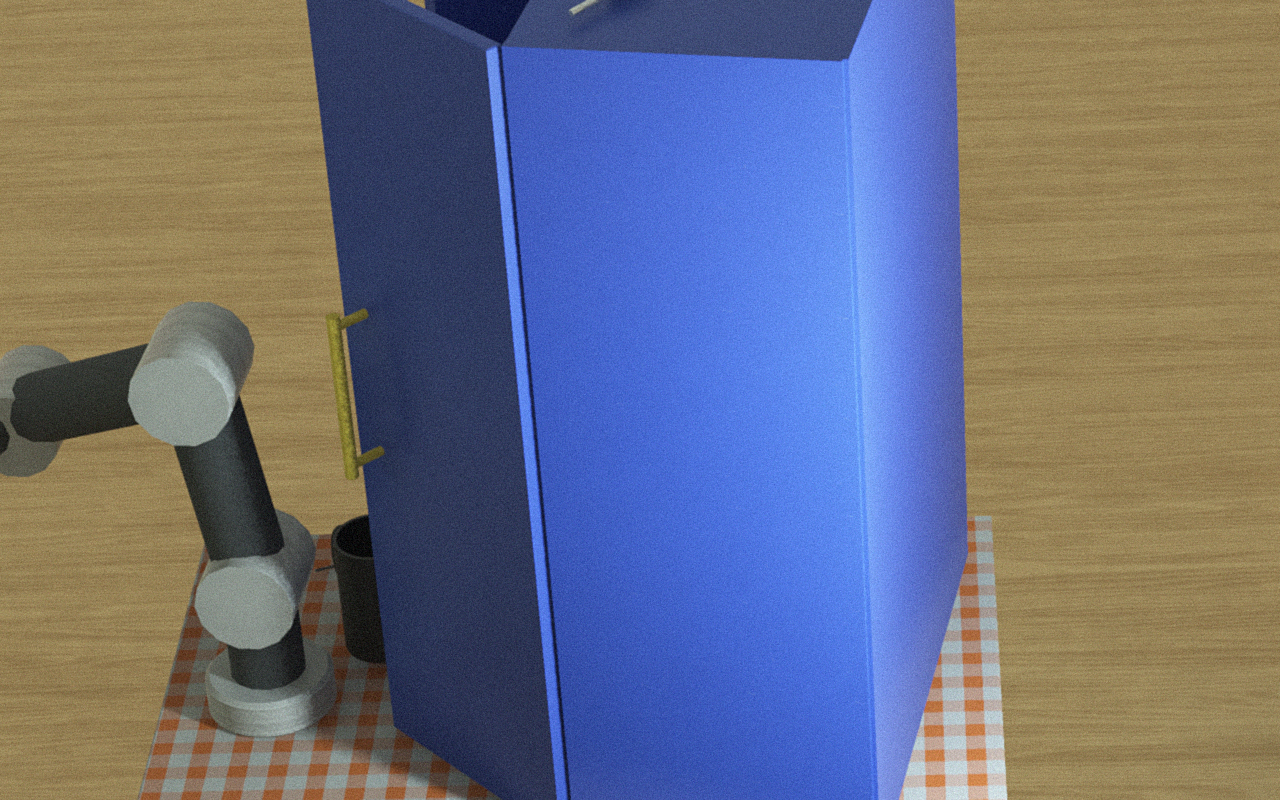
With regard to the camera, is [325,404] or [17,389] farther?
[325,404]

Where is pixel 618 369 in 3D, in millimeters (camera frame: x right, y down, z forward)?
(-16, -22, 2772)

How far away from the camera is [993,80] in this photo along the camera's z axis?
617.1 centimetres

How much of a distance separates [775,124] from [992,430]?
266.9 cm

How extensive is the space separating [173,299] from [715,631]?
2970mm

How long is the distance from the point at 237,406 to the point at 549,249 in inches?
16.40

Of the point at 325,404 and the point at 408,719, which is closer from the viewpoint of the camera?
the point at 408,719

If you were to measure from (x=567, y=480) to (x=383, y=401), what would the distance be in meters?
0.197

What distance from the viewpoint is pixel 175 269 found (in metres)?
5.808

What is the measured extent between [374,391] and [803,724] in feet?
1.374

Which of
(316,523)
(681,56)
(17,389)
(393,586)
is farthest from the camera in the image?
(316,523)

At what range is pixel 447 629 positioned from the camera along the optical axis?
9.900ft

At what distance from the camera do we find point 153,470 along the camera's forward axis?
17.449ft

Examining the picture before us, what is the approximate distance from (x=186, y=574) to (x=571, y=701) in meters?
2.217

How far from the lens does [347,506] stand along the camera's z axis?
204.99 inches

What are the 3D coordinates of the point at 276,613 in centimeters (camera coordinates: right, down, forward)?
(-29.4, 17.3, 309.3)

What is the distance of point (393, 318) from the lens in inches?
113.89

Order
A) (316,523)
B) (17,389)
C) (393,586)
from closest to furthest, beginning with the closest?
(393,586) < (17,389) < (316,523)

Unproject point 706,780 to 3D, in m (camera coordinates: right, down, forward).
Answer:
(0.051, 0.294, 2.952)

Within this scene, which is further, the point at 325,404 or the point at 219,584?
the point at 325,404

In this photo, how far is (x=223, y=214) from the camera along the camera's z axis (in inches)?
234.23

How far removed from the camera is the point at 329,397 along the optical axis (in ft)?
17.901

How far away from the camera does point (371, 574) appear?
3188 mm
